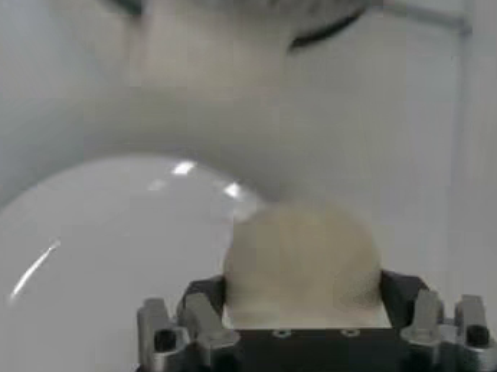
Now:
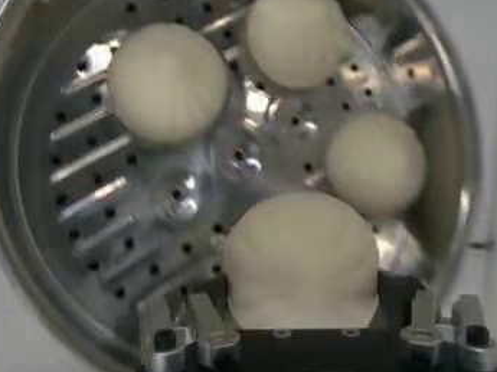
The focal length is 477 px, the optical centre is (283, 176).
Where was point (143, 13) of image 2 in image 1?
out of view
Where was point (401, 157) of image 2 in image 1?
out of view
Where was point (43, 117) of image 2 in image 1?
out of view
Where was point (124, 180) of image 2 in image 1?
out of view
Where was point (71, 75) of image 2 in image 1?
out of view
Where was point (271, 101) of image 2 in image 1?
out of view
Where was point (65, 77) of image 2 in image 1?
out of view
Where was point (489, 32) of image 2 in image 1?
out of view
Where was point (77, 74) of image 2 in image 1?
out of view
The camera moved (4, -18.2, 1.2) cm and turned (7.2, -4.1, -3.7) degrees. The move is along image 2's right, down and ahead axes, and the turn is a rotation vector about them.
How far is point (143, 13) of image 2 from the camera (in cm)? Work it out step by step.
In image 1: out of view, so can't triangulate
Estimated depth: about 32.9 cm
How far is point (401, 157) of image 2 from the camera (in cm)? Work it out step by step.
In image 1: out of view, so can't triangulate
Estimated depth: about 31.0 cm
